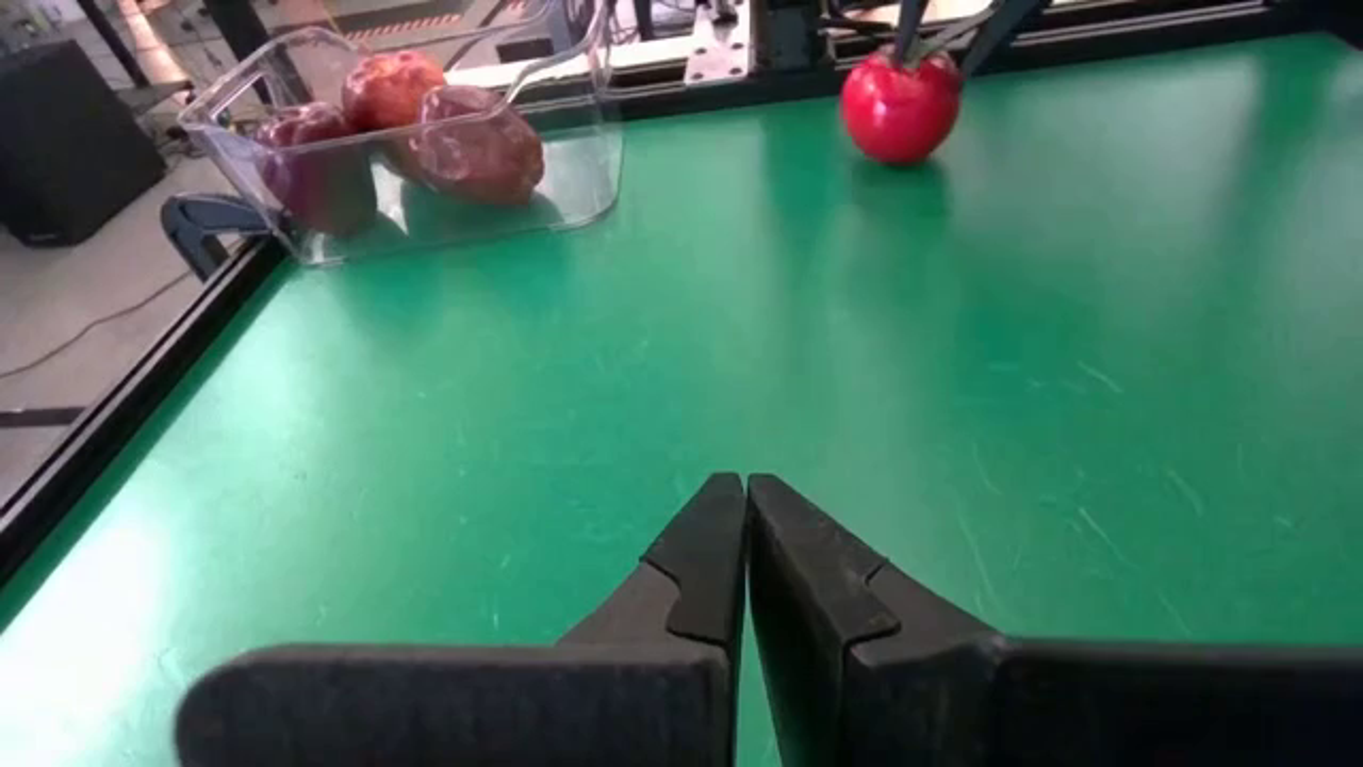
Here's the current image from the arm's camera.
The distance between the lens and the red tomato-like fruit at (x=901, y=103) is 15.5 inches.
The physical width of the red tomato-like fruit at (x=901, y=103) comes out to 2.6 inches.
